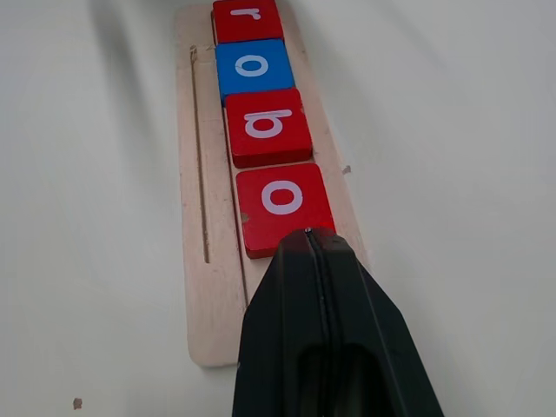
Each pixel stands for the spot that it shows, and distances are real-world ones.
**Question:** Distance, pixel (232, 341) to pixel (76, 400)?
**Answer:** roughly 5.2 cm

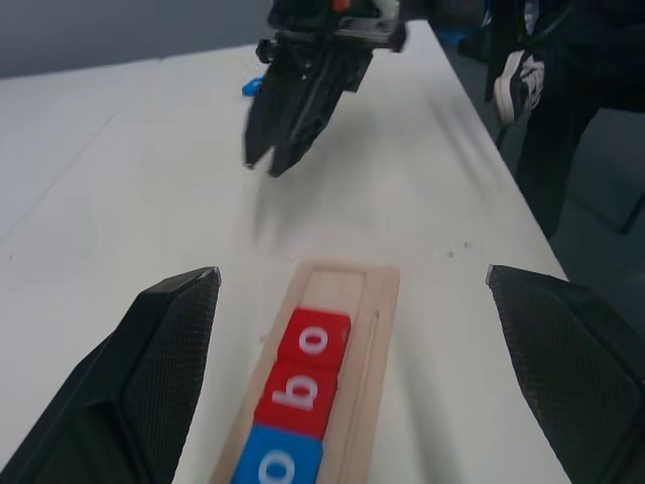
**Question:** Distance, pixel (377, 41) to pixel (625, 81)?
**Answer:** roughly 89.8 cm

